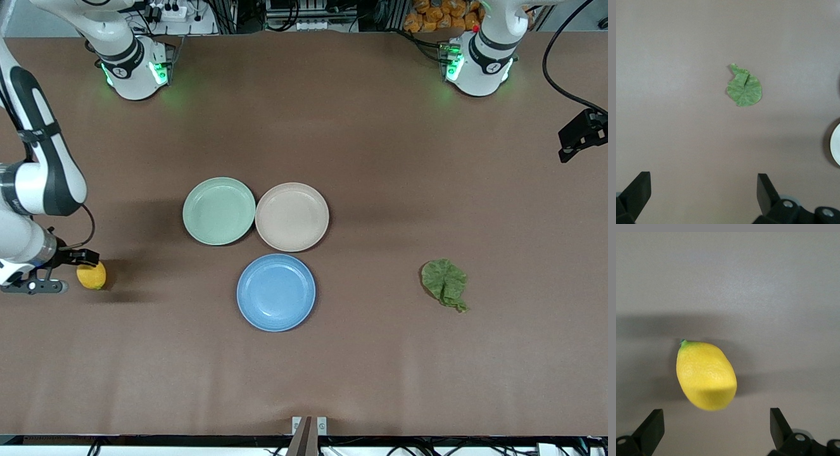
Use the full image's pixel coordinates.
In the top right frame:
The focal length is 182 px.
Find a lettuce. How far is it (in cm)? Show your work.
Position in the image: (744, 88)
Edges: (729, 95), (753, 75)
Apparent size = √((753 − 729)² + (95 − 75)²) = 31 px
True size ≈ 10.2 cm
Distance from the camera = focal length × true size ÷ apparent size = 182 × 10.2 ÷ 31 = 59.9 cm
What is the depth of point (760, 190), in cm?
14.1
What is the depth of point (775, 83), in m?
0.613
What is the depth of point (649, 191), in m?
0.150
